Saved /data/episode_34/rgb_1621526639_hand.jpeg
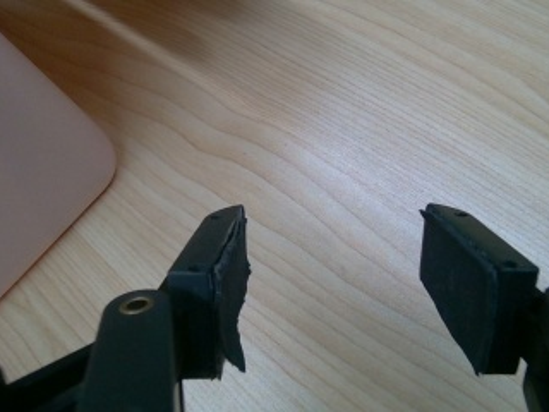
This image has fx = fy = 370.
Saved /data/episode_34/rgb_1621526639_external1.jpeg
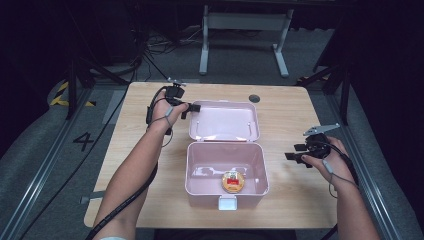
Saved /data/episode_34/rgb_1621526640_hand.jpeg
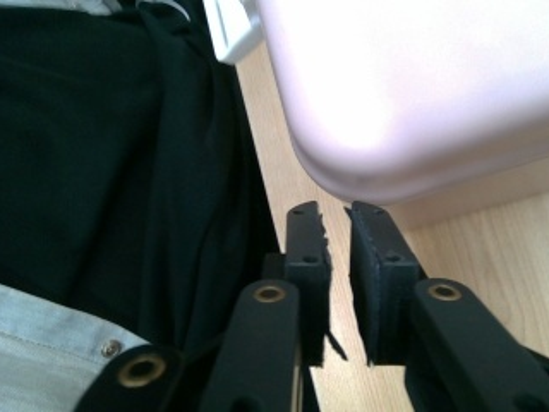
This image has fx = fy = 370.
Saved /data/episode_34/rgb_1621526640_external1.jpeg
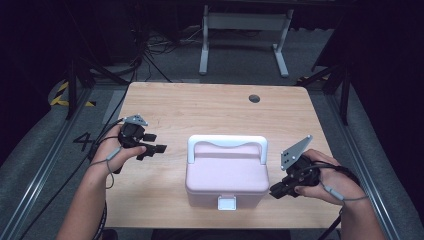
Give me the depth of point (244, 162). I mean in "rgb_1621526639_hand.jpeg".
18.7 centimeters

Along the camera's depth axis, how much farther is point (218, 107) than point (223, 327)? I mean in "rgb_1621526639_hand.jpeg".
12.9 centimeters

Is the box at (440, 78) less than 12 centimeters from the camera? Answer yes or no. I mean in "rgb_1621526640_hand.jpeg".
yes

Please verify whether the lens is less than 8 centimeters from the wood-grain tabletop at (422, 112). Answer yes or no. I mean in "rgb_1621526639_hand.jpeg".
no

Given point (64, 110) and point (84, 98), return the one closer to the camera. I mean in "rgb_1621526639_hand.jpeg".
point (64, 110)

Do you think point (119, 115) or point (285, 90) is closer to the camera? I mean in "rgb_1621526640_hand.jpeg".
point (285, 90)

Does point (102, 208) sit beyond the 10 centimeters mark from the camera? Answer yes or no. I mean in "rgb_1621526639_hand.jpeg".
yes

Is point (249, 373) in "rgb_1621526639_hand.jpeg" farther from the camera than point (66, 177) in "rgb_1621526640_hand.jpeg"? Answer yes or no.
no

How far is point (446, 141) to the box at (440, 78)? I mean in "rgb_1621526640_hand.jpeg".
1.8 centimeters

